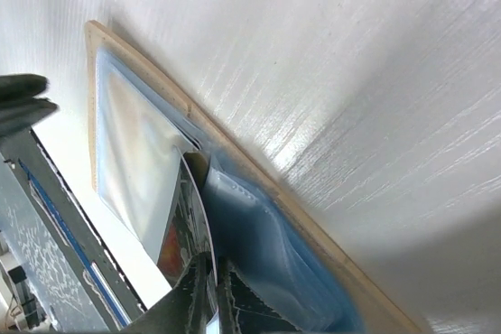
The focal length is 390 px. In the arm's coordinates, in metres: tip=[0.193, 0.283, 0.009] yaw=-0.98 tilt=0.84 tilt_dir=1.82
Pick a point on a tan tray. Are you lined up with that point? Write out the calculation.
Tan tray: pixel (385, 318)
Going straight down, the gripper lands at: (226, 253)
Offset right in the picture ≈ 0.064 m
Offset up in the picture ≈ 0.020 m, after correcting for the viewing angle (in raw pixels, the point is below the landing spot)
Picture right, in the arm's axes = (cos(yaw), sin(yaw)) = (cos(-0.98), sin(-0.98)) = (0.557, -0.830)
Picture up, in the arm's axes = (-sin(yaw), cos(yaw)) = (0.830, 0.557)
Move = offset right · picture right + offset up · picture up = 0.064 · (0.557, -0.830) + 0.020 · (0.830, 0.557) = (0.052, -0.042) m
Goal = tip + move = (0.193, 0.283) + (0.052, -0.042) = (0.245, 0.241) m
Distance to move = √(0.052² + (-0.042)²) = 0.067 m
Lined up (within 0.02 m)? 0.067 ≥ 0.02, so no
